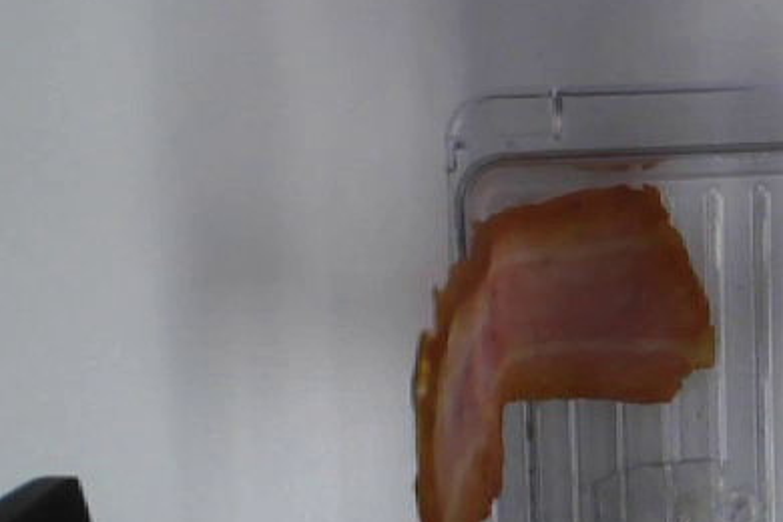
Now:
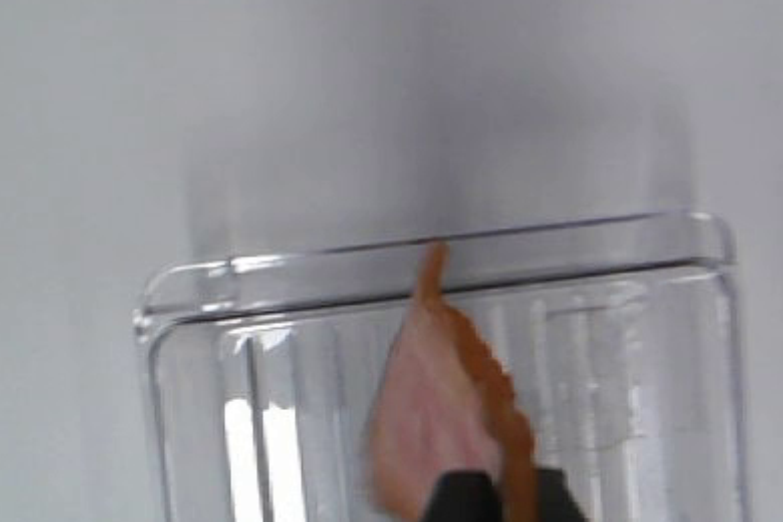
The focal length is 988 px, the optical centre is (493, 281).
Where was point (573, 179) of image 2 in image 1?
out of view
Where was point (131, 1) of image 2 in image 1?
out of view
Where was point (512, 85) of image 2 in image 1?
out of view
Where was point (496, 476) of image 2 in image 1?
on the gripper
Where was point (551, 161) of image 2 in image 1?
out of view
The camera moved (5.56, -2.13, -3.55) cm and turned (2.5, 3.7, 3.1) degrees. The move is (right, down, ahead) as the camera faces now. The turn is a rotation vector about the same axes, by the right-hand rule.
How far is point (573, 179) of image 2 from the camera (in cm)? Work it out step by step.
Match in image 1: out of view, so can't triangulate
Depth by eye ≈ 27.1 cm
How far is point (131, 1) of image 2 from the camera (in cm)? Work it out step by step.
Match in image 1: out of view, so can't triangulate
Depth by eye ≈ 25.2 cm
